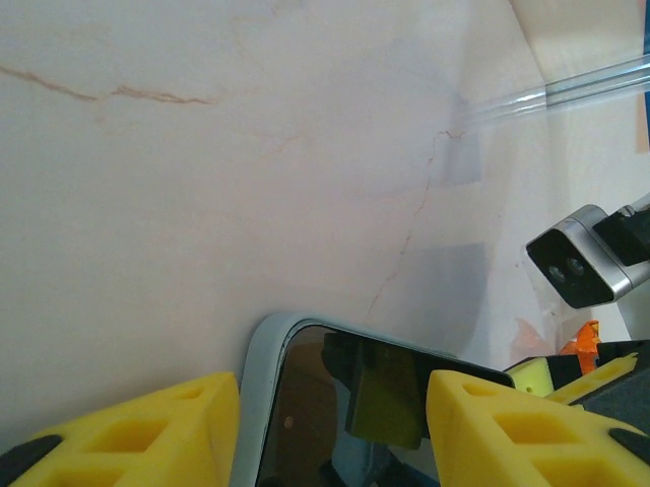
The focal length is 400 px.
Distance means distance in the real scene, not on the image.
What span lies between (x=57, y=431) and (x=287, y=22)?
0.13 metres

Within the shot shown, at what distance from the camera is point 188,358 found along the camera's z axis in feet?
0.32

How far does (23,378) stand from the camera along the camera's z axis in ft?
0.23

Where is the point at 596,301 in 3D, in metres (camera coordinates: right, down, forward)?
(0.126, 0.027, 0.183)

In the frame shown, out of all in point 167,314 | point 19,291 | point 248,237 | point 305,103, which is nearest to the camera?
point 19,291

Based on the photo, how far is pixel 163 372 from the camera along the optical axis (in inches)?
3.62

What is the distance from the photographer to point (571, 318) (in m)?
0.62

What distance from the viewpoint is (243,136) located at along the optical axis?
4.59 inches

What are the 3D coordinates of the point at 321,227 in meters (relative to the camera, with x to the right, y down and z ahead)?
(-0.001, -0.005, 0.144)

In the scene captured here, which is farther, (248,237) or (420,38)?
(420,38)

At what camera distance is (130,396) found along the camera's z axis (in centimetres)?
8.6

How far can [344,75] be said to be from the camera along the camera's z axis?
163mm

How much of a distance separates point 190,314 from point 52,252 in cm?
3.4

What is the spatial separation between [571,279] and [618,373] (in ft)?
0.20

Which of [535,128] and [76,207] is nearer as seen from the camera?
[76,207]

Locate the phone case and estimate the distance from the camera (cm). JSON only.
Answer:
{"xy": [256, 365], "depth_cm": 10.9}

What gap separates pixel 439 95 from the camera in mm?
249

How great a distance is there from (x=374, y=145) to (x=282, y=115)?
59 millimetres
